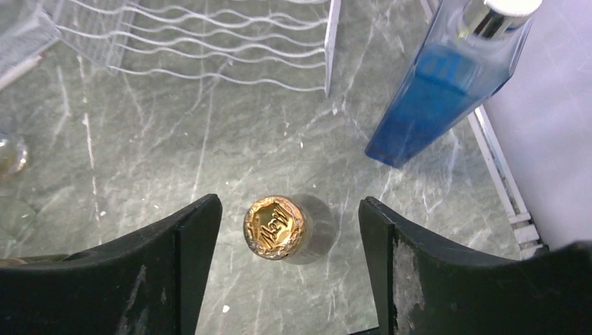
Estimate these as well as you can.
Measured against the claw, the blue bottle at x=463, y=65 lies right.
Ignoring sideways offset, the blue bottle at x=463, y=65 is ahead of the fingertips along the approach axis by 0.097 m.
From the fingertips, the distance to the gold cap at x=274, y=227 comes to 0.018 m.
